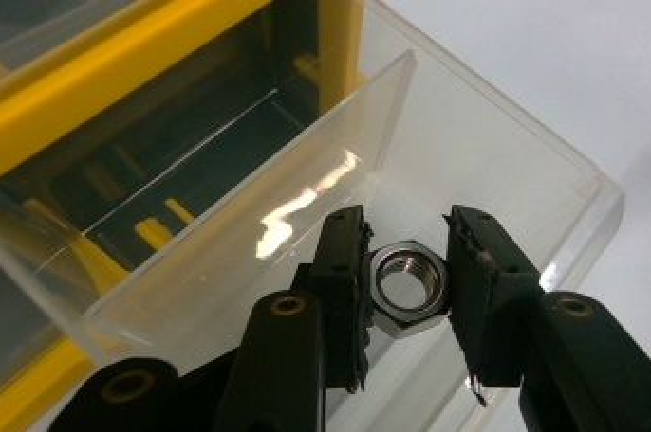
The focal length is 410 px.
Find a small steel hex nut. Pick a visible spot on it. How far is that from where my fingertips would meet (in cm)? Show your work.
Where the fingertips would meet: at (403, 255), depth ≈ 11.4 cm
Small steel hex nut: at (409, 258), depth ≈ 10.2 cm
Forward = object depth - fingertip depth = 10.2 - 11.4 = -1.2 cm
Right of the fingertips ≈ 0.0 cm
Down from the fingertips ≈ 0.0 cm
Straight-line distance = √(forward² + right² + down²) = √((-1.2)² + 0.0² + 0.0²) = 1.2 cm
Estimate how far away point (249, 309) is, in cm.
18.3
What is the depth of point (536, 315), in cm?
7.3
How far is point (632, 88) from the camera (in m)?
0.264
